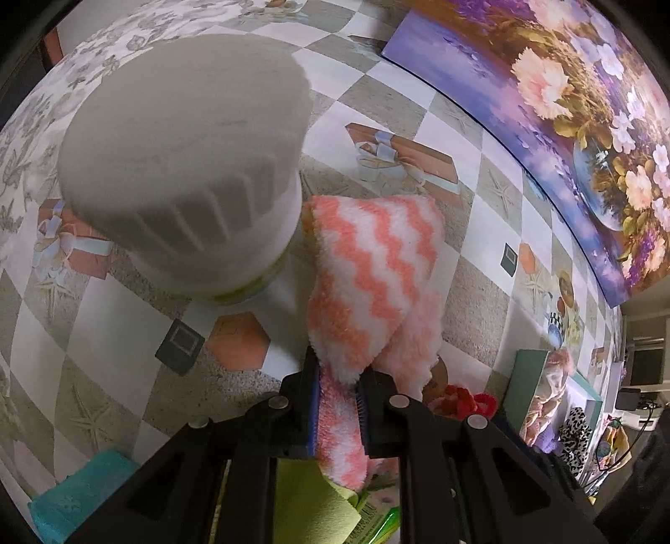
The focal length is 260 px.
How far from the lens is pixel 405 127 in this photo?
17.2cm

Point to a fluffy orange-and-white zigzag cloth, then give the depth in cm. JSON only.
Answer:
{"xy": [369, 268], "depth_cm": 9.8}

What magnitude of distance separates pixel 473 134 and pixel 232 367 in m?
0.286

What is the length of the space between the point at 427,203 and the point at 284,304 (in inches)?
3.38

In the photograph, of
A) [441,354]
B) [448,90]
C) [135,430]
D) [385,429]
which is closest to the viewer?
[385,429]

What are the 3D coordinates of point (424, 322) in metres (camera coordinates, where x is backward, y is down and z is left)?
(-0.120, 0.017, -0.045)

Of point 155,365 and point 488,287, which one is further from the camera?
point 488,287

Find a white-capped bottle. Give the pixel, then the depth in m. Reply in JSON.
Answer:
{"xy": [189, 168], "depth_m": 0.028}

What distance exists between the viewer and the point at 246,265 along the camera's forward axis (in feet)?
0.204

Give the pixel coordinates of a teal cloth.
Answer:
[71, 498]

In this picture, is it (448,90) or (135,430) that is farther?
(448,90)

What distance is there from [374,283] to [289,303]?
50 mm

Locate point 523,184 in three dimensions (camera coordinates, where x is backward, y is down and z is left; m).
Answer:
(-0.211, -0.114, -0.210)

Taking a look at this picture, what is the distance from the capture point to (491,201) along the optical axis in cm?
18.6

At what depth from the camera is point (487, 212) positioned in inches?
7.14

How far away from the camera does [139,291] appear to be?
0.353 feet

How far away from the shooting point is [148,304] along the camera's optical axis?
0.108 m

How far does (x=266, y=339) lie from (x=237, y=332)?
15 mm

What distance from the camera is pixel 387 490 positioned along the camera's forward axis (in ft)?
0.378

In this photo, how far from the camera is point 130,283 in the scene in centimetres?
10.6
